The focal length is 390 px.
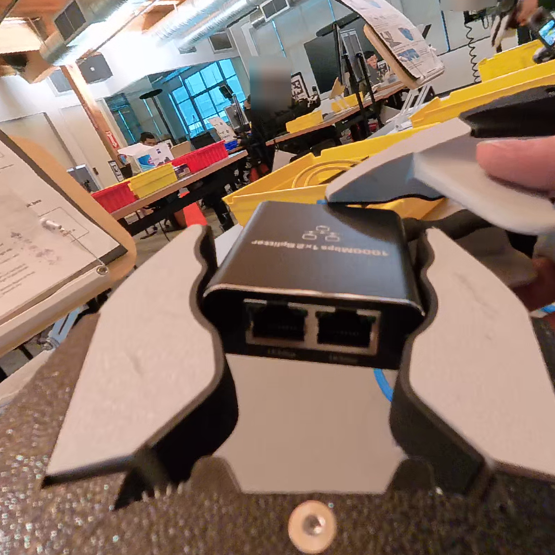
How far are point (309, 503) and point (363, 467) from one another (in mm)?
192

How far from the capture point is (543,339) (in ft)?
0.253

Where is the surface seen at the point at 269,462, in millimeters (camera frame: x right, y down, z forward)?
(-3, 118, 254)

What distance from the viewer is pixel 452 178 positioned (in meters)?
0.122

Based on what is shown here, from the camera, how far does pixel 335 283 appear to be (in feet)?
0.306

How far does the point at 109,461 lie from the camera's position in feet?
0.211

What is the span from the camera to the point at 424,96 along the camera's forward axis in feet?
4.148

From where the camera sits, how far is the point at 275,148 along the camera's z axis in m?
3.889

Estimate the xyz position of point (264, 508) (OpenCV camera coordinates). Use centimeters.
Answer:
(-0.1, 3.0, 5.3)

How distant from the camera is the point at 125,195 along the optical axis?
6.421ft

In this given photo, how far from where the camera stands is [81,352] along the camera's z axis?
84 mm

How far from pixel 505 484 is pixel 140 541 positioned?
0.051 metres

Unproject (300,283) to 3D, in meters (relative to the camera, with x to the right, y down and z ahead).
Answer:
(0.006, 0.001, 0.094)

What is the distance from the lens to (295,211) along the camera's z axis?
0.413 ft
